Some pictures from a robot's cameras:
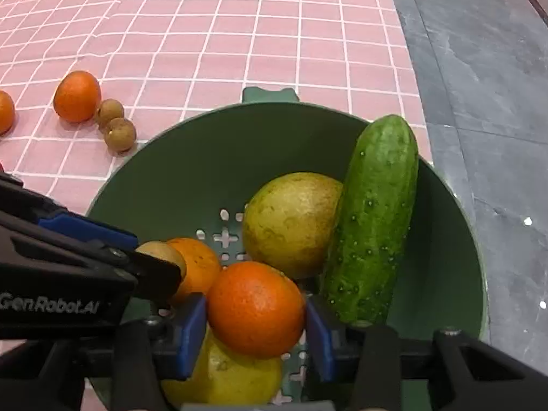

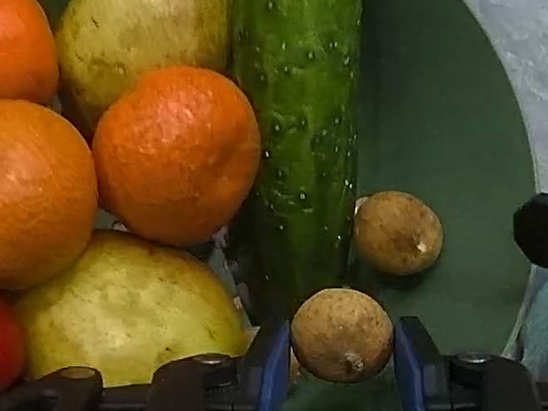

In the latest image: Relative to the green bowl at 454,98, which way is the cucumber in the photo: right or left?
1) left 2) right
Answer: 1
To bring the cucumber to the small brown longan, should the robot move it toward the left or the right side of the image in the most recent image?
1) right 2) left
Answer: 1
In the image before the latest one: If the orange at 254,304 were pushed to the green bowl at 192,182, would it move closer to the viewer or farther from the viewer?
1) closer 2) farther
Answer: 2
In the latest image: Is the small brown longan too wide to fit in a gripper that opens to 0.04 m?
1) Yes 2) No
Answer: 2
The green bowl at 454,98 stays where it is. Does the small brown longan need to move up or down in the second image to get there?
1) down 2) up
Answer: 2
